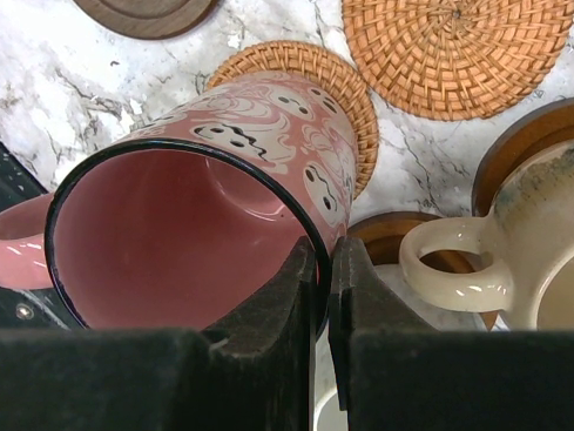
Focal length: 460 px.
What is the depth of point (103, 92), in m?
0.249
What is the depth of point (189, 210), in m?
0.198
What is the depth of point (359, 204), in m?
0.262
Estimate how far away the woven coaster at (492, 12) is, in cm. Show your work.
Physical size ≈ 10.6 cm
Opposite edges: (343, 12), (573, 12)
Size in the image = 573 - 343 = 230 px
Depth = focal length · physical size / size in the image = 460 · 10.6 / 230 = 21.2 cm
